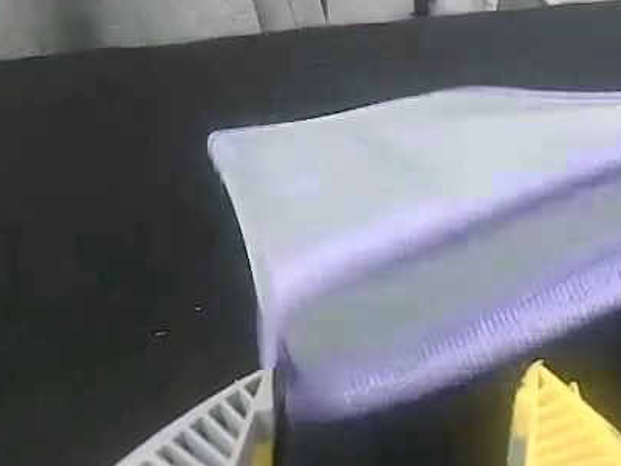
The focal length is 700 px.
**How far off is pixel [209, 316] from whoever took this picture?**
Roughly 26.7 cm from the viewpoint.

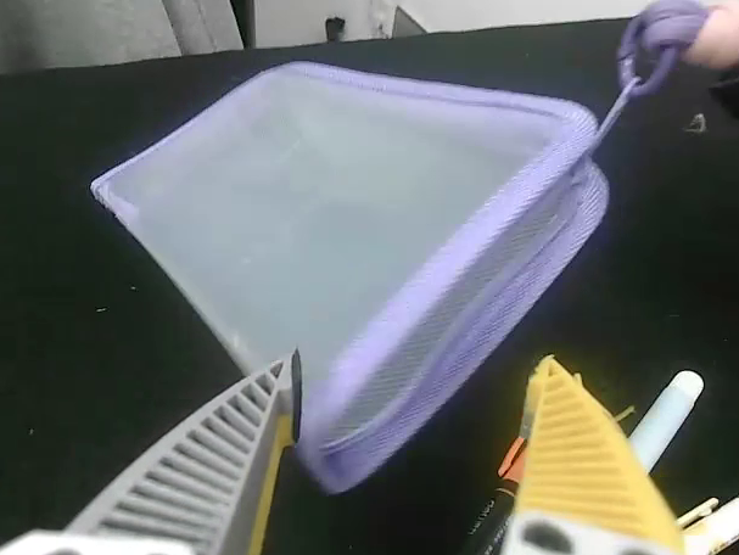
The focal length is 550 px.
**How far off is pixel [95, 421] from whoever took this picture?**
Roughly 21.0 cm from the viewpoint.

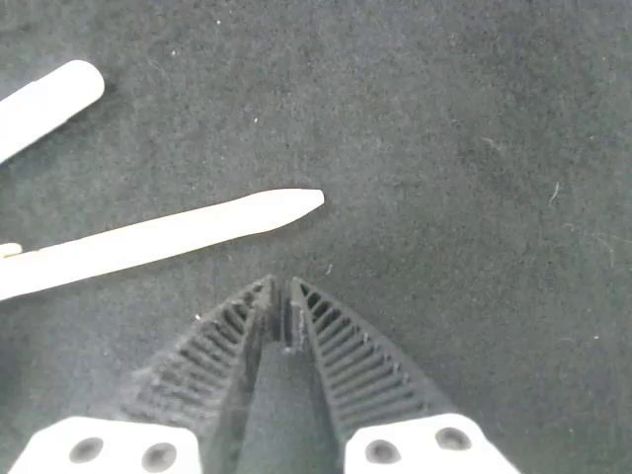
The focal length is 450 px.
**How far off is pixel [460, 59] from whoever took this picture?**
Roughly 14.1 cm from the viewpoint.

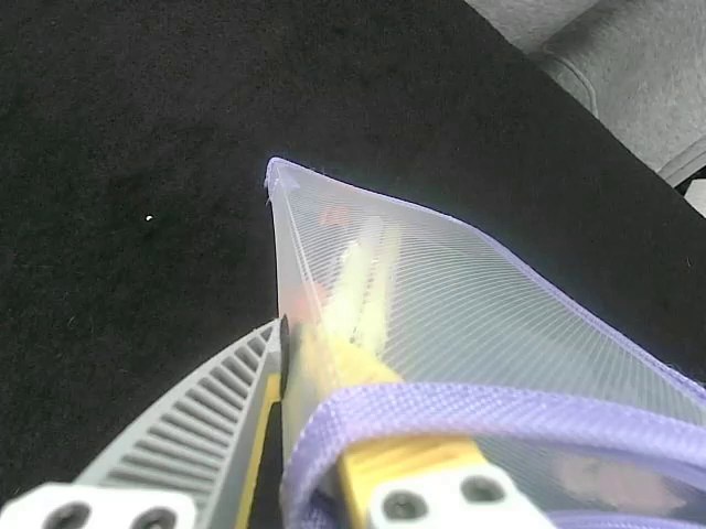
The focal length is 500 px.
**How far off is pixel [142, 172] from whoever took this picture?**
Roughly 25.7 cm from the viewpoint.

